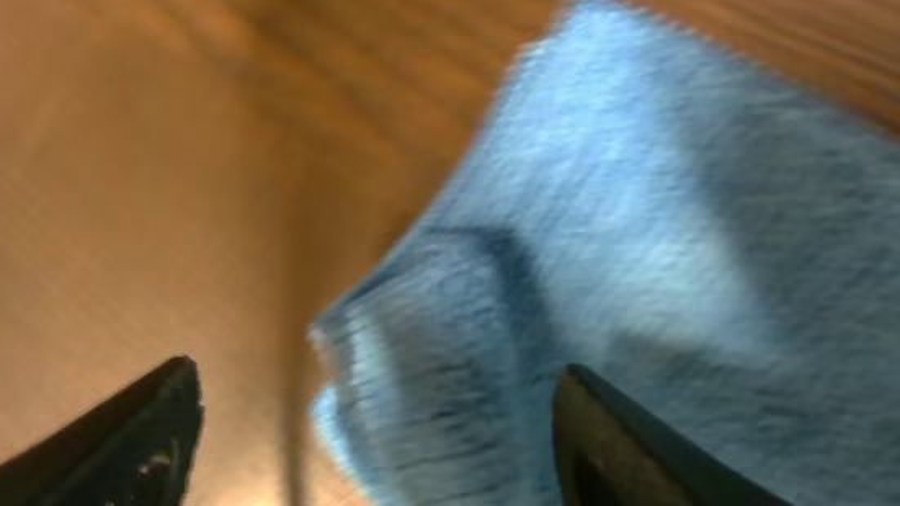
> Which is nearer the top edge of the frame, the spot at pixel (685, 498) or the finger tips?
the finger tips
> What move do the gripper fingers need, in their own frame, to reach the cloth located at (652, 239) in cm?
7.1 centimetres to the right, then 0.8 centimetres up, then 4.9 centimetres forward
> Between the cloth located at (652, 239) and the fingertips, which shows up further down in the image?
the fingertips
